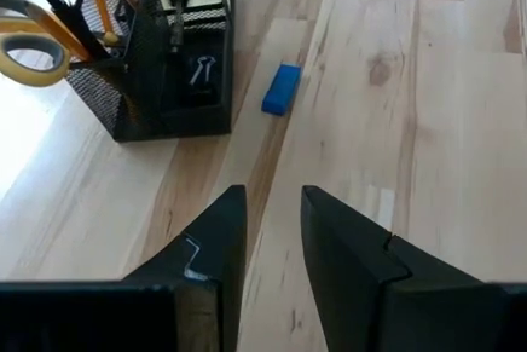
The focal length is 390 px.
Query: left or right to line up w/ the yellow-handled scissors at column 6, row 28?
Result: Left.
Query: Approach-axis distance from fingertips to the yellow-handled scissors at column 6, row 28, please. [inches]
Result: Roughly 5 in.
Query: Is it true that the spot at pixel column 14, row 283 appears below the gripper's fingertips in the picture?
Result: Yes.
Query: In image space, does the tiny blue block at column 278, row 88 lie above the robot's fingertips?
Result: Yes.
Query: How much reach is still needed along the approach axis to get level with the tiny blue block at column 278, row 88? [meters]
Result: Roughly 0.24 m.
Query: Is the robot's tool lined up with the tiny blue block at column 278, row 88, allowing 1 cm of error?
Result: No.
